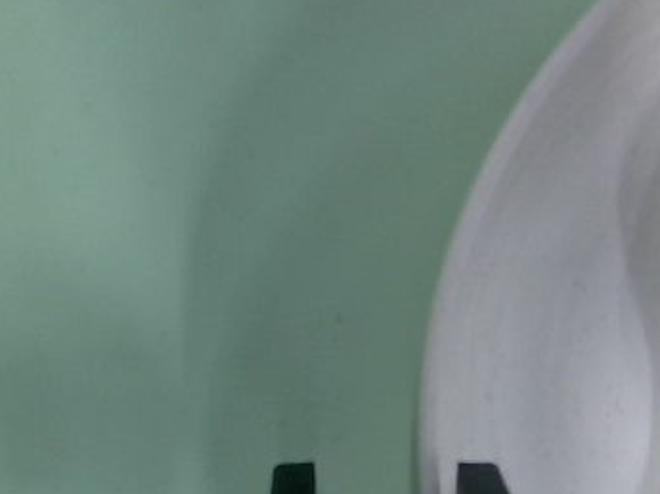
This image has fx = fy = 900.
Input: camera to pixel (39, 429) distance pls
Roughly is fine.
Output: approx. 15 centimeters
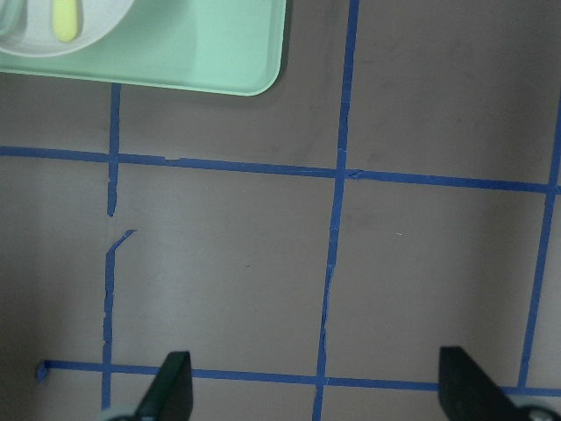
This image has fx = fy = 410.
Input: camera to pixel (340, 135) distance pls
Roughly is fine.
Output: approx. 44 centimeters
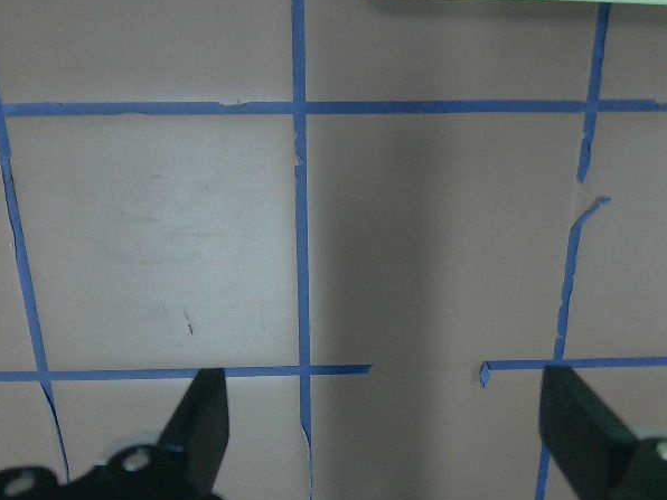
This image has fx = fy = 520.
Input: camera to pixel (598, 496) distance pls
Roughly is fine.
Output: approx. 10 centimeters
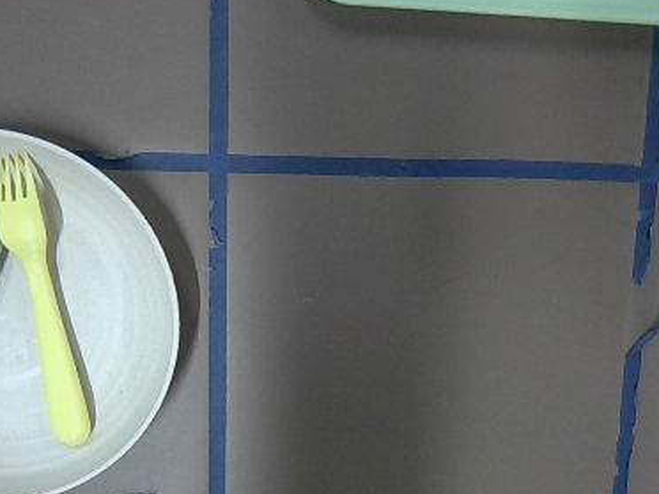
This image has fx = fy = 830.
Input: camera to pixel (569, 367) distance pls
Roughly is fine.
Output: approx. 47 centimeters
